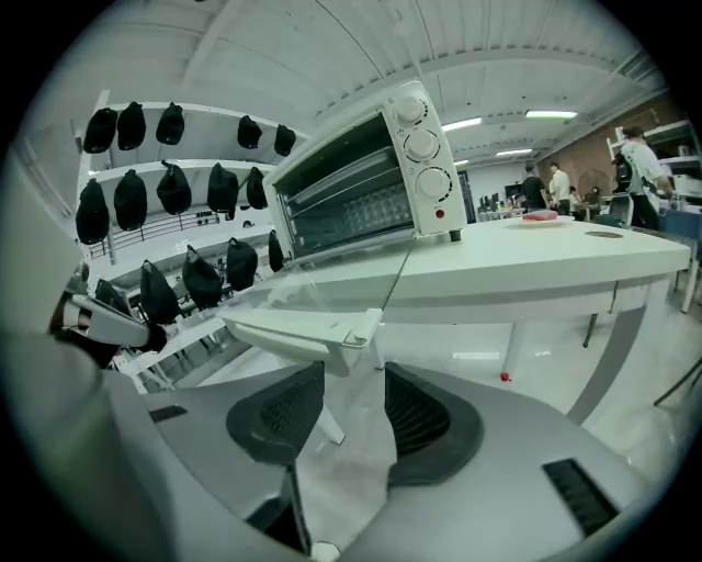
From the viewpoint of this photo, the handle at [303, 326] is 0.13 metres away.
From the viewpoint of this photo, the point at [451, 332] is 1.11 metres away.
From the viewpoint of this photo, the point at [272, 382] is 0.07 metres away.
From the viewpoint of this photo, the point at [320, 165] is 0.32 metres away.
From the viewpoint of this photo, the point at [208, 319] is 0.62 metres away.
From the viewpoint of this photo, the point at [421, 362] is 0.94 metres away.
